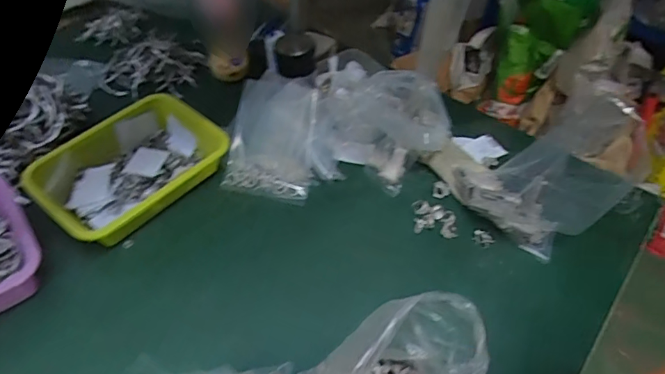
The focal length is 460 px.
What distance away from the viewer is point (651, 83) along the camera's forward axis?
148.4 cm

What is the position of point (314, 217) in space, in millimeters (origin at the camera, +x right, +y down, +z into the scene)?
(-29, 48, 720)

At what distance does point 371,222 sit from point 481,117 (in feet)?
1.124

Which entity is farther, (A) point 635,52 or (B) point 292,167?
(A) point 635,52

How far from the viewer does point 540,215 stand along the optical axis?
709 millimetres

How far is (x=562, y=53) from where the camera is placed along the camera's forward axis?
1.540 metres

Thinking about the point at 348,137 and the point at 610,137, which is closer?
the point at 348,137

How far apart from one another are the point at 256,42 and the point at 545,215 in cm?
66.9

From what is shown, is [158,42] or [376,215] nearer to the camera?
[376,215]

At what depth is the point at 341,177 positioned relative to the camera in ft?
2.604

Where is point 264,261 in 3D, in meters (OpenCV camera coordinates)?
(-0.104, 0.113, 0.705)

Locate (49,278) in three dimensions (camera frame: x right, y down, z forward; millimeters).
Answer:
(-399, 129, 648)

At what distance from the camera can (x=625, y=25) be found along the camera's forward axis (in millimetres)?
1408

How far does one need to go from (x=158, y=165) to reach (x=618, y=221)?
0.752 meters

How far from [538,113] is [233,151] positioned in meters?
1.261

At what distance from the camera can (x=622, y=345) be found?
1418mm

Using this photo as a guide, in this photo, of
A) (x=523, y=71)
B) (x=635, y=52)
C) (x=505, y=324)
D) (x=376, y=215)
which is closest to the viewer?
(x=505, y=324)

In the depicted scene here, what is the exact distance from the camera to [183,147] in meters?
0.804

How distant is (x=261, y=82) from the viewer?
77.0 centimetres

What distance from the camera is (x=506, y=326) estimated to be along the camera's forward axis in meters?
0.671

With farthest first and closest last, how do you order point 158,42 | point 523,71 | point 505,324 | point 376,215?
point 523,71, point 158,42, point 376,215, point 505,324

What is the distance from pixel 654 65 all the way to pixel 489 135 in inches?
38.09

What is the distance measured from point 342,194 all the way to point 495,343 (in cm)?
32.1
